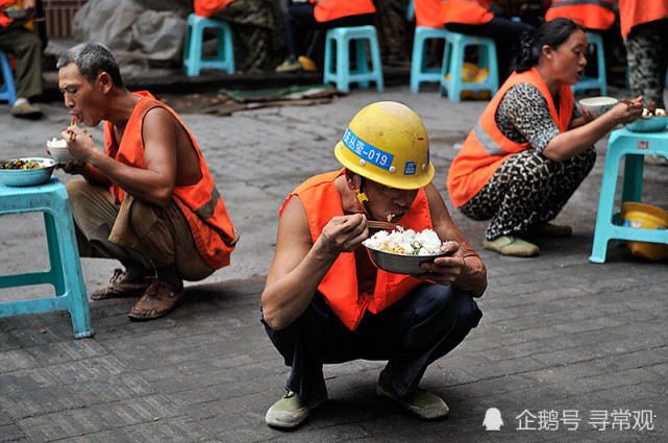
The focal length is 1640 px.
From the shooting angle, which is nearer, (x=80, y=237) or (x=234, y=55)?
(x=80, y=237)

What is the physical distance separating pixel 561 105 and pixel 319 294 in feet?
13.3

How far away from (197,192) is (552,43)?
7.61ft

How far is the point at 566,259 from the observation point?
9253 mm

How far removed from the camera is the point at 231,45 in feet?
65.2

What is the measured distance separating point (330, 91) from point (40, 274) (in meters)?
11.0

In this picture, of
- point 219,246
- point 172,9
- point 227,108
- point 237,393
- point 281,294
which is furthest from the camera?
point 172,9

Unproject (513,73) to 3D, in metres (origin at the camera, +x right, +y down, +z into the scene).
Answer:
(1.03, -0.85, 9.37)

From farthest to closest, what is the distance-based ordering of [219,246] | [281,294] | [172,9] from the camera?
[172,9] > [219,246] > [281,294]

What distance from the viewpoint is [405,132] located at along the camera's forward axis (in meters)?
5.18

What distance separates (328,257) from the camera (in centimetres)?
493

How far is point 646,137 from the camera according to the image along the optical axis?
8.74 m

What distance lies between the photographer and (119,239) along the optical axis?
7.48m

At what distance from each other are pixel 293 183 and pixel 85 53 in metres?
5.01

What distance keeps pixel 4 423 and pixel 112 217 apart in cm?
233

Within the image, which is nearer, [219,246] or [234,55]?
[219,246]

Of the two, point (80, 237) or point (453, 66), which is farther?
point (453, 66)

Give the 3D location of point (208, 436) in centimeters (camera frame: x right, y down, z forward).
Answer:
(-42, 73, 556)

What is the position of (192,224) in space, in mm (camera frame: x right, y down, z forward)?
(-665, 15, 7687)

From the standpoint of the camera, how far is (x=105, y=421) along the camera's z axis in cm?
579

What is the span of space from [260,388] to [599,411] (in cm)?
132

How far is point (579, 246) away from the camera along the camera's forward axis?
9701 mm

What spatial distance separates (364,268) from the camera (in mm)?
5755
